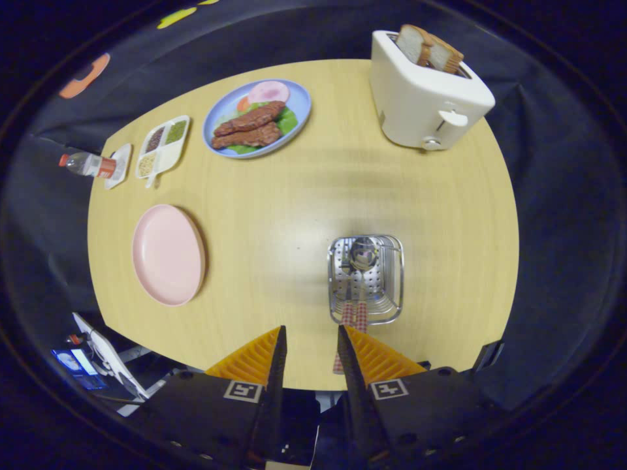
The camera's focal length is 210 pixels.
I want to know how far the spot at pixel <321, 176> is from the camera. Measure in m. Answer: 0.309 m
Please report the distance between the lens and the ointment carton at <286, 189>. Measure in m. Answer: No ointment carton in view, so I can't say.
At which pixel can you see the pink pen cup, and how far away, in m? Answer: I can't see the pink pen cup here.
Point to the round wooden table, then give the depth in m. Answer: <306, 215>, 0.308 m
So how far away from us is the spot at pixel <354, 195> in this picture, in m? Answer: 0.300 m
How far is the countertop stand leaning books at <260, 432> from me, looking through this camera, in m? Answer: I can't find the countertop stand leaning books in this picture.
